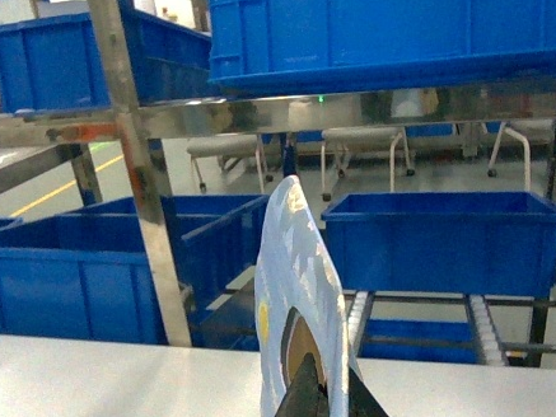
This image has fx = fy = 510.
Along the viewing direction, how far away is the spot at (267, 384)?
Close to 0.150m.

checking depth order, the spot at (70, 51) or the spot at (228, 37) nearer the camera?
The spot at (228, 37) is closer to the camera.

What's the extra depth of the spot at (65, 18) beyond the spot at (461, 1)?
It's 0.442m deeper.

